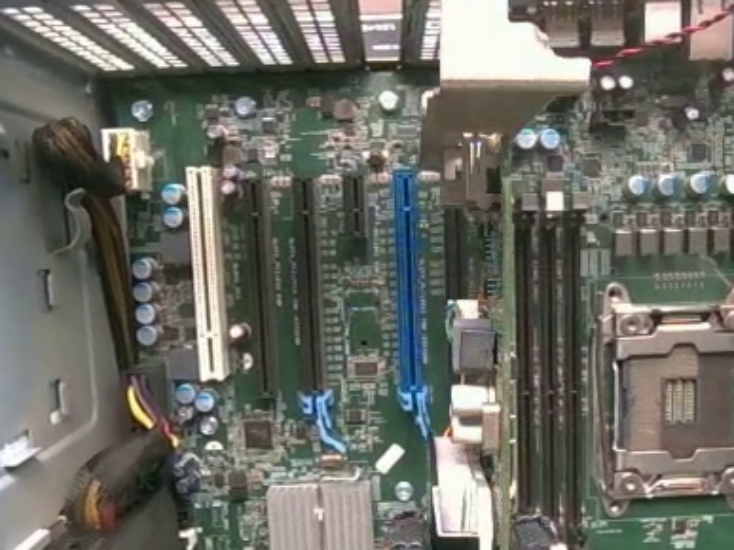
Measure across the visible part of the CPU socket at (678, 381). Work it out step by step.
Physical size ≈ 8.4 cm
Endpoints: (677, 305), (680, 496)
Size in pixels = √((680 − 677)² + (496 − 305)²) = 191 px
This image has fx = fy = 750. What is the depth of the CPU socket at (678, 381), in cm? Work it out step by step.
Depth = focal length × physical size ÷ size in pixels = 750 × 8.4 ÷ 191 = 33.0 cm
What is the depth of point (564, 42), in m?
0.290
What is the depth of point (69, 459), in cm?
26.4
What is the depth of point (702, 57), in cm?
27.9
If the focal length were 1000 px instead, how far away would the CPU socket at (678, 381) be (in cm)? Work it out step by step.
Depth = focal length × physical size ÷ size in pixels = 1000 × 8.4 ÷ 191 = 44.0 cm
